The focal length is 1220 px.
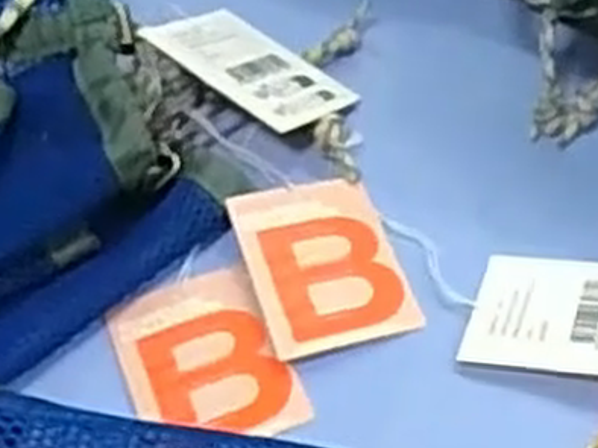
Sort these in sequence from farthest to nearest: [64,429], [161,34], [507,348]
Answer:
[161,34] > [507,348] > [64,429]

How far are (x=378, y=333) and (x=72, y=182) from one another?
135 millimetres

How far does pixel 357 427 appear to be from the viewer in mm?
411

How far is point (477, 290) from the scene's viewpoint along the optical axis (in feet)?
1.46

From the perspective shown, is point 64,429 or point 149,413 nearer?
point 64,429

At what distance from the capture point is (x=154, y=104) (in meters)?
0.51

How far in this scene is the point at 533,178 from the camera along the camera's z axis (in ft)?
1.58

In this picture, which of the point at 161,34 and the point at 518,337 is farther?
the point at 161,34

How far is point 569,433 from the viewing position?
39.8 centimetres

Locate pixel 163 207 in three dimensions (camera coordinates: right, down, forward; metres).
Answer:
(-0.052, -0.006, 0.484)

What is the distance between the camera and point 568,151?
0.49 metres

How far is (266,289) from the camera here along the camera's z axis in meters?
0.45

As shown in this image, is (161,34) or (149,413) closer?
(149,413)

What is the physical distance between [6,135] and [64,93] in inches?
1.31

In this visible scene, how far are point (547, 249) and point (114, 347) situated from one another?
0.533 ft

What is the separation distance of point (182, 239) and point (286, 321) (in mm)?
64

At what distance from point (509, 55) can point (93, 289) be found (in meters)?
0.21

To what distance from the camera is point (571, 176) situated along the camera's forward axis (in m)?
0.48

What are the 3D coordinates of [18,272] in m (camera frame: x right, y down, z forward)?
(-0.100, 0.018, 0.462)

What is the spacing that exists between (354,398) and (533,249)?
94 mm

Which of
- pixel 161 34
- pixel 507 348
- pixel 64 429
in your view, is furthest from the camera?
pixel 161 34

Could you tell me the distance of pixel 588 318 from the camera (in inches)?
16.72

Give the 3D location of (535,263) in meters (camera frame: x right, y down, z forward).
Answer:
(0.088, 0.015, 0.451)
